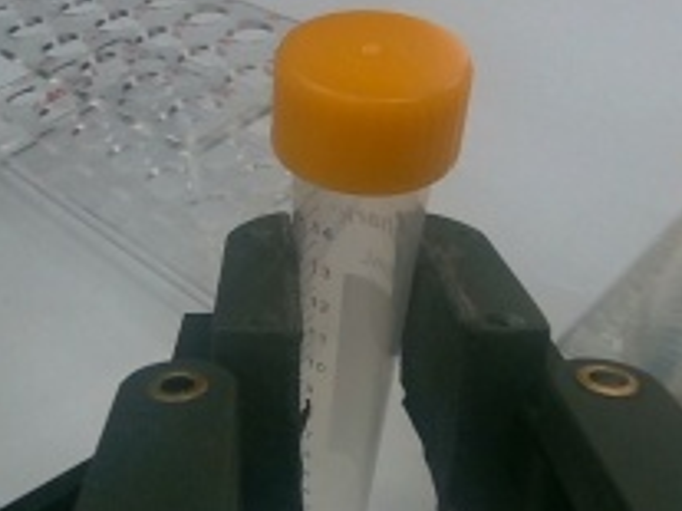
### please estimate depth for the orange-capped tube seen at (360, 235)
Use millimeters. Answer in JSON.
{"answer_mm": 84}

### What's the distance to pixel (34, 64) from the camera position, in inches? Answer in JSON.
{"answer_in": 9.9}

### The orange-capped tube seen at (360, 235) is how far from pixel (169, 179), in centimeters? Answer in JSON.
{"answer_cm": 19.2}

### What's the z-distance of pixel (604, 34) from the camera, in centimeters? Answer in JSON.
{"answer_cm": 39.2}

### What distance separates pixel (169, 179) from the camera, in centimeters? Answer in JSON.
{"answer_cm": 26.3}

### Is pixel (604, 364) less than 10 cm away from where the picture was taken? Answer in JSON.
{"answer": true}

